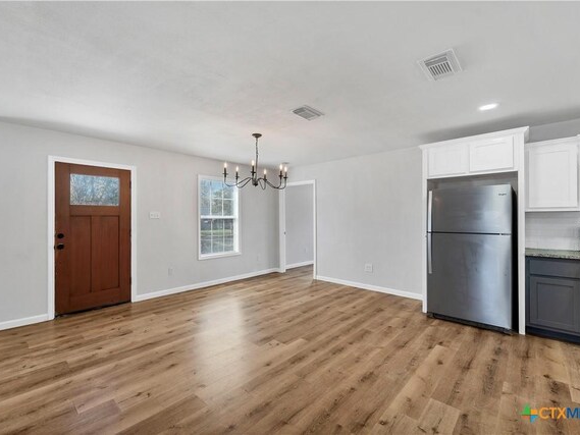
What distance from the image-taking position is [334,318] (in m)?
3.69

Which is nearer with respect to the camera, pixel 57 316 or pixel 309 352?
pixel 309 352

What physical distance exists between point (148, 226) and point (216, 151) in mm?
1745

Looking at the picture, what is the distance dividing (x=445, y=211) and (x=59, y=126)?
514cm

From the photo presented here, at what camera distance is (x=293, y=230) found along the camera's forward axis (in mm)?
7565

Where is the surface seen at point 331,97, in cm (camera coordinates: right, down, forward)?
(41, -119, 273)

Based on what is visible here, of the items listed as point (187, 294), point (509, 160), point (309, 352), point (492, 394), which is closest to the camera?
point (492, 394)

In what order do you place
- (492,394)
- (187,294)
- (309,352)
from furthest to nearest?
(187,294)
(309,352)
(492,394)

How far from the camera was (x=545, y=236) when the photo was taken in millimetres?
3581

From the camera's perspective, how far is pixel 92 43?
1835mm

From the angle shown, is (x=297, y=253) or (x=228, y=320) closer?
(x=228, y=320)

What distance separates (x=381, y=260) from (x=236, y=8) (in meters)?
4.43

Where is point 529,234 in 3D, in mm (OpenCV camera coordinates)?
(3101, 226, 3678)

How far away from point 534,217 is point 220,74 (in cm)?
413

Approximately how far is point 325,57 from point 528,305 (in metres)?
3.49

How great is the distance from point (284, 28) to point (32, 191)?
152 inches

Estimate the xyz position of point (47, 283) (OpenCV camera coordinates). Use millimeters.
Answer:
(-3259, 889, 3582)

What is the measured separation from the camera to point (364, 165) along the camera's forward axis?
17.2ft

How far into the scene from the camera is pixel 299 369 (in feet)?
7.98

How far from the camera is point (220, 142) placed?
168 inches

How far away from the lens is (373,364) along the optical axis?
2542 mm

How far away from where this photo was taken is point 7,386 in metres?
2.14

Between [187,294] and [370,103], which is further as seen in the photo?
[187,294]
